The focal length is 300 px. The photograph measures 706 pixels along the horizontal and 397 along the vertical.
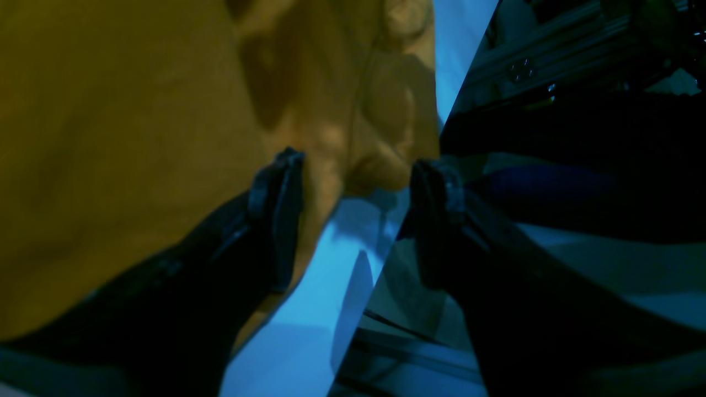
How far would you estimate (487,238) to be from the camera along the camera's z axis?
69 millimetres

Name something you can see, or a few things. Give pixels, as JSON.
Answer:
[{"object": "shirt", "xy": [138, 138]}]
